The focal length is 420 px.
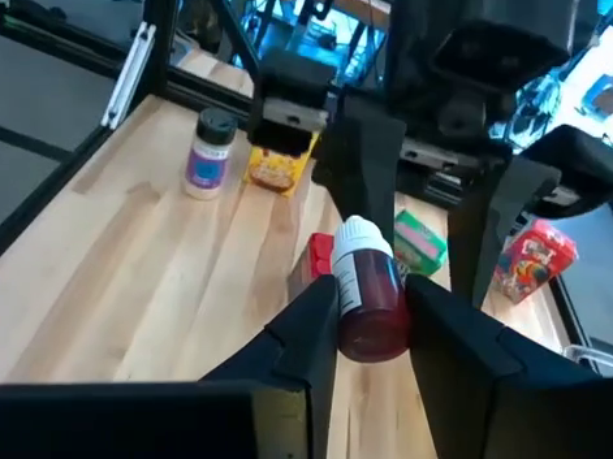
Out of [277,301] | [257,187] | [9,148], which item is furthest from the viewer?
[9,148]

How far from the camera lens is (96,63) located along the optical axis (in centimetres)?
64.0

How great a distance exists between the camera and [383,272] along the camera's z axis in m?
0.103

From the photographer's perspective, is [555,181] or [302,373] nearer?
[302,373]

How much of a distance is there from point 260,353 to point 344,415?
0.395 meters

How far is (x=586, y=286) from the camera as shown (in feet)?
7.269

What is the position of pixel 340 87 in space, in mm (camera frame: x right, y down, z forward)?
(16, -64, 192)

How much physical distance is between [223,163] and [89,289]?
0.659 feet

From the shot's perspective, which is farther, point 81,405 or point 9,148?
point 9,148

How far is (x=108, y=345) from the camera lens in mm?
395

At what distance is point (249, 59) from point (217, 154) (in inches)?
7.20

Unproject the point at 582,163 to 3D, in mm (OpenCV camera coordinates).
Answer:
(130, -31, 188)

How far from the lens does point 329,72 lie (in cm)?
17.9

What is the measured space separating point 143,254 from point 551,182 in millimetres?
408

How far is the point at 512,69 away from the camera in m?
0.166

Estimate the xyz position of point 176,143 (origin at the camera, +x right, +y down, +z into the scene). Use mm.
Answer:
(-181, -121, 610)

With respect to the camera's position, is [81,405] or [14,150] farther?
[14,150]

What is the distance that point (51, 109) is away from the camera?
1696 mm

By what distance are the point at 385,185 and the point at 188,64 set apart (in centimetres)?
66.6

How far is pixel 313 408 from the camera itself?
0.065 metres

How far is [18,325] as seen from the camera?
38.1 centimetres

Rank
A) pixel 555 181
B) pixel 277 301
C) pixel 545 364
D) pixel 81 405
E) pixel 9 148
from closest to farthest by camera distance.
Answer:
pixel 81 405, pixel 545 364, pixel 555 181, pixel 277 301, pixel 9 148
